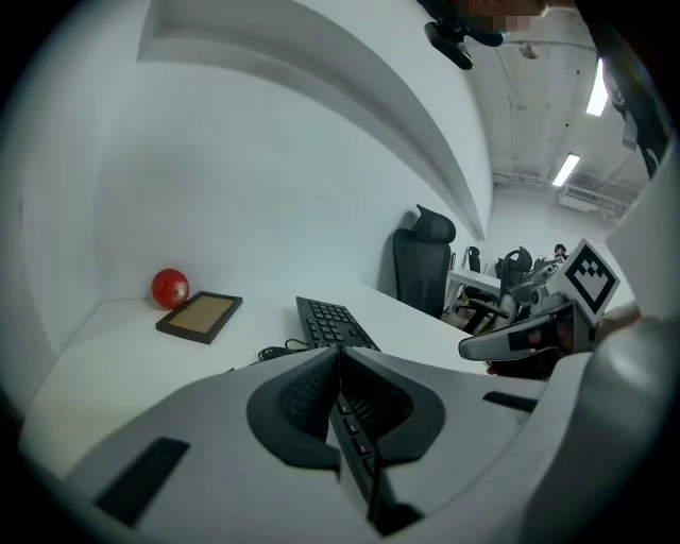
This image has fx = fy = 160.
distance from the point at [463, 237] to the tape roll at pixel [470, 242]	tape roll not visible
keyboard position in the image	[332, 323]
